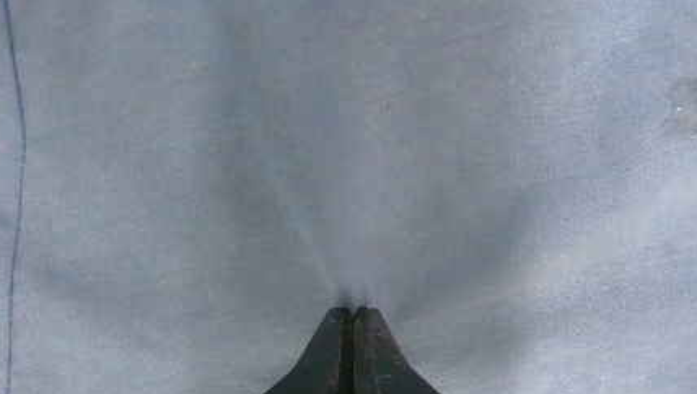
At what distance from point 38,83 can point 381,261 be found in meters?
0.082

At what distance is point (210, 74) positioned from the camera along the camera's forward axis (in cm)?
14.7

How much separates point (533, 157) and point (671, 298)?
1.65 inches

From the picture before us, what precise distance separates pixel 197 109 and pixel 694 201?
0.345ft

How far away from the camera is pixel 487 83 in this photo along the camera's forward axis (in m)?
0.145

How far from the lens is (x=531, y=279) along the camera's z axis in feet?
0.484

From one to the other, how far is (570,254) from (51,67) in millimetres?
116

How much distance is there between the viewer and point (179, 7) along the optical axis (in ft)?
0.482

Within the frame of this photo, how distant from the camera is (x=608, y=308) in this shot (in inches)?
5.76

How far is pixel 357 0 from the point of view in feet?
0.476

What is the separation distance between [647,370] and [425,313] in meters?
0.048

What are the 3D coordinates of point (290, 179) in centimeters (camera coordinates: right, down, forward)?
(-1.2, -0.3, 14.8)

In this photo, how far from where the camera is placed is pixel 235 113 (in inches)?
5.81

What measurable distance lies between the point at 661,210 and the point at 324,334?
0.249ft

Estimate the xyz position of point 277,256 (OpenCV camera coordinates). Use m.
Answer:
(-0.015, 0.013, 0.150)

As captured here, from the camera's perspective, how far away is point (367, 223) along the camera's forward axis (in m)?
0.147

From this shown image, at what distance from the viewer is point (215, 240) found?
0.494ft

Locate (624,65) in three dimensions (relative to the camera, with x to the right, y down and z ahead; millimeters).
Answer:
(57, -27, 146)
